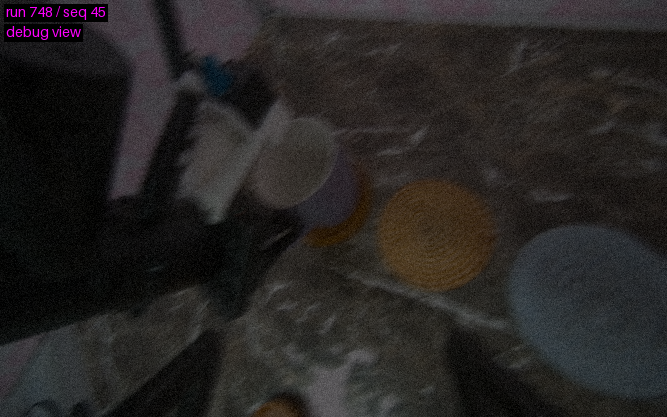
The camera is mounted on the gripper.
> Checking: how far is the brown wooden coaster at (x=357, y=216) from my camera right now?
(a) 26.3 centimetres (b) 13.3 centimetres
a
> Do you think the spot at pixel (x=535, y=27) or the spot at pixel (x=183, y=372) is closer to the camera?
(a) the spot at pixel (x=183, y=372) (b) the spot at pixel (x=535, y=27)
a
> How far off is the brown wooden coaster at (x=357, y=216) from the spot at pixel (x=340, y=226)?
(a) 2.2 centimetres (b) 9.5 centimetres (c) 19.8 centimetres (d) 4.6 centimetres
a
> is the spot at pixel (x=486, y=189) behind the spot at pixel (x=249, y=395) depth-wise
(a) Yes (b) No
b
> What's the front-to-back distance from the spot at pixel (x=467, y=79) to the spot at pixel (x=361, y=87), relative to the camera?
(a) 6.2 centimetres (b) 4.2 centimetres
a
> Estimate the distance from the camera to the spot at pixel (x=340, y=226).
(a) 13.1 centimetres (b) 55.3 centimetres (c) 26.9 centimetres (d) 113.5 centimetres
c
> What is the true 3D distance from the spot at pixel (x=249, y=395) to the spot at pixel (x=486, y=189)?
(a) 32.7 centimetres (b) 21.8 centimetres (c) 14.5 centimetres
a
